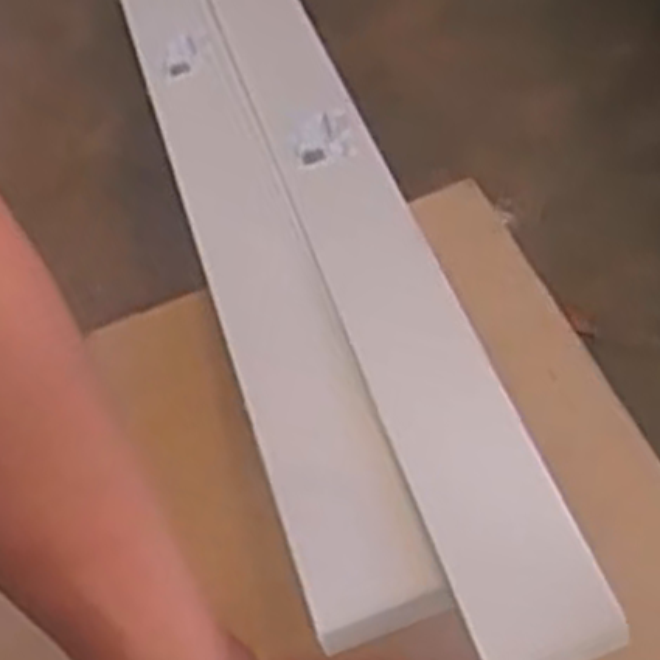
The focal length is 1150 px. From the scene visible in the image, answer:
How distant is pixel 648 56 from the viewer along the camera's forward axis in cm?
90.5

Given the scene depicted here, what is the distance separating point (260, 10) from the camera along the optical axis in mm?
862

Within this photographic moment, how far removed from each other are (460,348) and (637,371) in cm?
23.6

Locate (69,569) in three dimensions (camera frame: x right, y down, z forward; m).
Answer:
(-0.093, 0.086, 0.425)

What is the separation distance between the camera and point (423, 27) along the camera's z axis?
96.3 cm

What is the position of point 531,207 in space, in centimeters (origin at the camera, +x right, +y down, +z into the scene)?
(14.7, -8.9, 84.6)

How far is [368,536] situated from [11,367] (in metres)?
0.179

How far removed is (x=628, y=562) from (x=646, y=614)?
30 millimetres

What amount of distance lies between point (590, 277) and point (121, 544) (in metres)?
0.463

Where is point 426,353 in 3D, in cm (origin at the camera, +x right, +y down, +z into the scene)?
(4.8, 1.2, 57.1)

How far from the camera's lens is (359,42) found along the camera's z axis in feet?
3.140

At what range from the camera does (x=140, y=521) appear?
43.0cm

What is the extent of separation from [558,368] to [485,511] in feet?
0.450

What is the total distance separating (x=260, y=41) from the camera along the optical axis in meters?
0.824

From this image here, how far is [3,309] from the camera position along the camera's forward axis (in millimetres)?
396

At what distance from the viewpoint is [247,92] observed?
0.783m

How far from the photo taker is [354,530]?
0.512m
